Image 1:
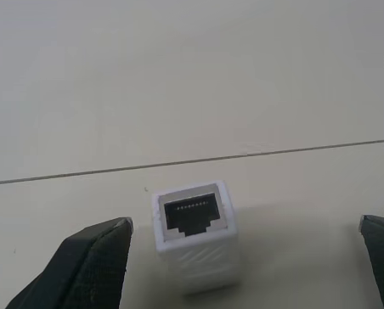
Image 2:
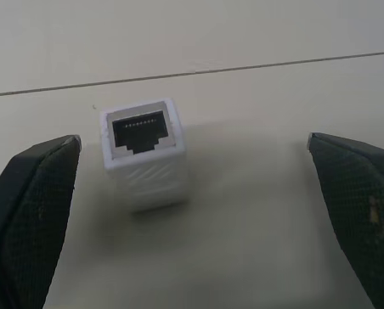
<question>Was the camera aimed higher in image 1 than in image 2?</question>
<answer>Yes.</answer>
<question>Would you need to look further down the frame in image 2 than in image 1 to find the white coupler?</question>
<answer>No.</answer>
